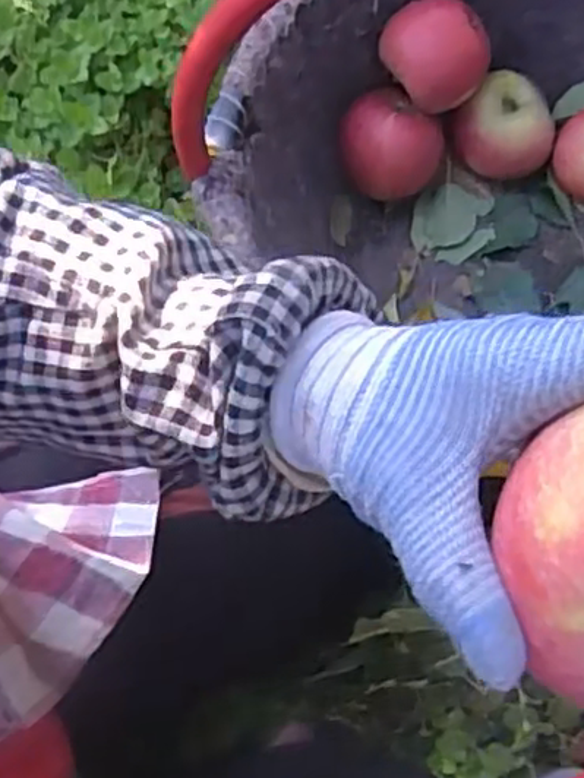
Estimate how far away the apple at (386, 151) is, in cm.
70.7
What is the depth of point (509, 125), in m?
0.671
